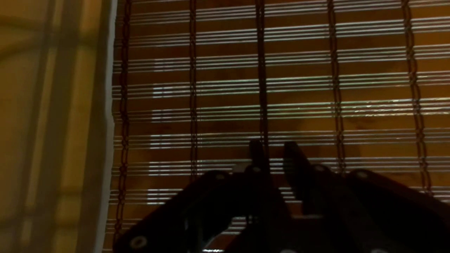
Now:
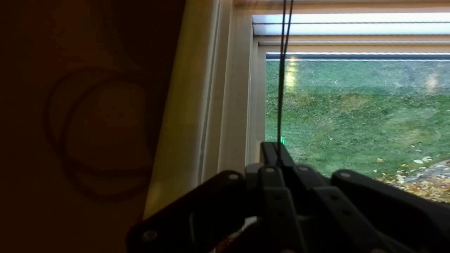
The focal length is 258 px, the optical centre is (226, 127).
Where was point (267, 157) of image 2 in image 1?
on the gripper
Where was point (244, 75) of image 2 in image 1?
out of view
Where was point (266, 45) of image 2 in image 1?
out of view
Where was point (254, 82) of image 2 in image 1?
out of view
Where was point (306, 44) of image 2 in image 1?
out of view
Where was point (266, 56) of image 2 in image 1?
out of view
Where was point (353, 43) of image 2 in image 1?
out of view
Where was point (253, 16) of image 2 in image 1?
out of view
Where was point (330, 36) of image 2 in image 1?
out of view
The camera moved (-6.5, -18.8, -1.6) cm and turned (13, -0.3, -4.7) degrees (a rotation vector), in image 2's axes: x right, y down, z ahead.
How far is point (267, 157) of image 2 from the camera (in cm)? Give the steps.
Same point in image 1: it moves with the camera, so can't triangulate
Depth ≈ 14.5 cm
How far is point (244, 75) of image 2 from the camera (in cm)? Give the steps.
Same point in image 1: out of view, so can't triangulate
Depth ≈ 35.8 cm
